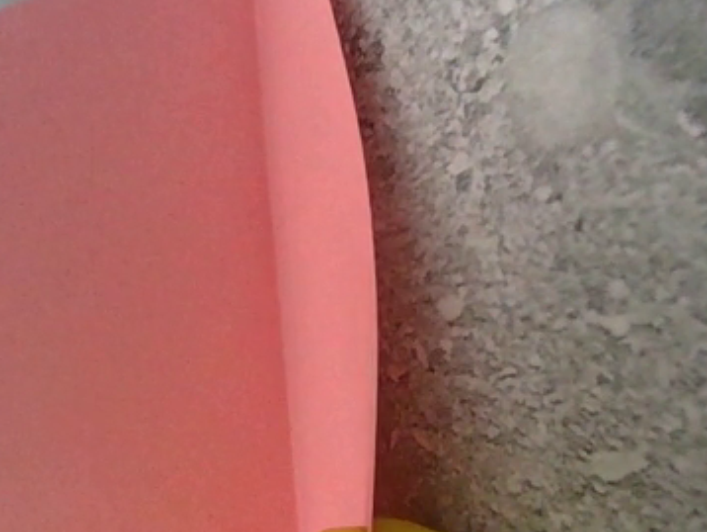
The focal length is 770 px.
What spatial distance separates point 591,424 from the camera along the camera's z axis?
0.070 meters

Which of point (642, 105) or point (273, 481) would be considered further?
point (273, 481)

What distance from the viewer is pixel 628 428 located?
67mm

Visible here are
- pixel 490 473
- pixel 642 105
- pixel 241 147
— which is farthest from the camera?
pixel 241 147

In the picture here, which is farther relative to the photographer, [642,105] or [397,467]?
[397,467]

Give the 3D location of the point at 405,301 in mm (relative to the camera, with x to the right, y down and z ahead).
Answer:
(6, 4, 87)

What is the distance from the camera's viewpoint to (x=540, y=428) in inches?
2.95

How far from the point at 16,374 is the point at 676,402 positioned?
0.078 m

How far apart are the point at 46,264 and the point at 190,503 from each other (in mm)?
37

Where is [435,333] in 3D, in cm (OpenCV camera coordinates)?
(0.9, 0.7, 8.4)

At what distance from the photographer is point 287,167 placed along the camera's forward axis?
9.9 cm

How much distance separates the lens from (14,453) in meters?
0.099

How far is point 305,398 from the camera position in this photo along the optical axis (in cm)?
10.3

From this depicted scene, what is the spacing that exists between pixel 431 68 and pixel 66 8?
0.048m

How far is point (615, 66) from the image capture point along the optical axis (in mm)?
62

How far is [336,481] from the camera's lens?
9.9 cm

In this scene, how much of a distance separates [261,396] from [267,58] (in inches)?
1.77

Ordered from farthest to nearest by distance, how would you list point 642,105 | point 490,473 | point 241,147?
point 241,147 > point 490,473 > point 642,105

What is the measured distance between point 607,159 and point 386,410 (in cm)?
4.4

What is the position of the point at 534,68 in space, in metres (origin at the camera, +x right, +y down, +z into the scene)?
(0.016, -0.017, 0.068)

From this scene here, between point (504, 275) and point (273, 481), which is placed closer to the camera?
point (504, 275)

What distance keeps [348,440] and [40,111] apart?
0.056 metres

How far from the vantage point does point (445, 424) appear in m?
0.086
